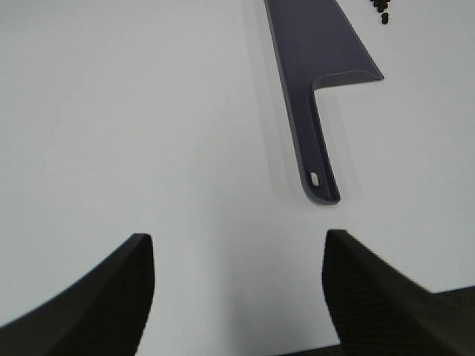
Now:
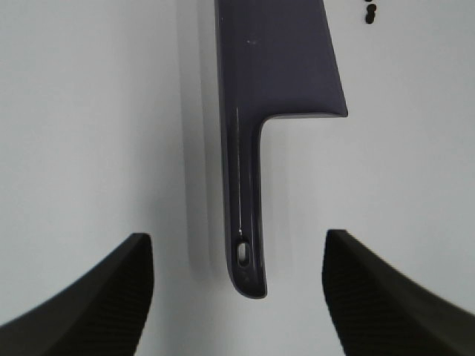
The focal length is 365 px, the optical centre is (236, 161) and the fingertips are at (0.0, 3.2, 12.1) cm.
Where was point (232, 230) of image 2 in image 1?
[304, 164]
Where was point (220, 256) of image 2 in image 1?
[297, 186]
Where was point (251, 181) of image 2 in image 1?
[314, 128]
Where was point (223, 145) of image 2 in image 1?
[286, 104]
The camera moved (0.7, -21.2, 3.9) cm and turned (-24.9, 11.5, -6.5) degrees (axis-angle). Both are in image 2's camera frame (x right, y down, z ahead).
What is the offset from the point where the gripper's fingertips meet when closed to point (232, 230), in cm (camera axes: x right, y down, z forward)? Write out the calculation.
In image 1: (304, 164)
Lens distortion: small
Without the rotation = (304, 164) rotated by (24.9, -11.5, 6.5) degrees = (241, 1)
Disparity in y = 1 - 230 = -229 px
Pixels from centre = 1 - 161 = -160 px
Depth = (focal length * move down - pixels from centre * move ahead) / disparity = (365 * (-21.2) - (-160) * 3.9) / (-229) = (-7738 - (-624)) / (-229) = -7114 / (-229) = 31.1 cm
Right of the camera = (x - centre x) * depth / focal length = (232 - 236) * 31.1 / 365 = -0.3 cm
Down from the camera = (y - centre y) * depth / focal length = (230 - 161) * 31.1 / 365 = 5.9 cm
From the fingertips = (right, down, depth) - fingertips = (-0.3, 5.9, 31.1) - (0.0, 3.2, 12.1) = (-0.3, 2.7, 19.0) cm
Is that point where the fingertips would close? no
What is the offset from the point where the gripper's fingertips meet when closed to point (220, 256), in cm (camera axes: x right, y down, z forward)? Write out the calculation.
In image 1: (297, 186)
Lens distortion: small
Without the rotation = (297, 186) rotated by (24.9, -11.5, 6.5) degrees = (230, 25)
Disparity in y = 25 - 256 = -231 px
Pixels from centre = 25 - 161 = -136 px
Depth = (focal length * move down - pixels from centre * move ahead) / disparity = (365 * (-21.2) - (-136) * 3.9) / (-231) = (-7738 - (-530.4)) / (-231) = -7207.6 / (-231) = 31.2 cm
Right of the camera = (x - centre x) * depth / focal length = (220 - 236) * 31.2 / 365 = -1.4 cm
Down from the camera = (y - centre y) * depth / focal length = (256 - 161) * 31.2 / 365 = 8.1 cm
From the fingertips = (right, down, depth) - fingertips = (-1.4, 8.1, 31.2) - (0.0, 3.2, 12.1) = (-1.4, 4.9, 19.1) cm
Is that point where the fingertips would close? no
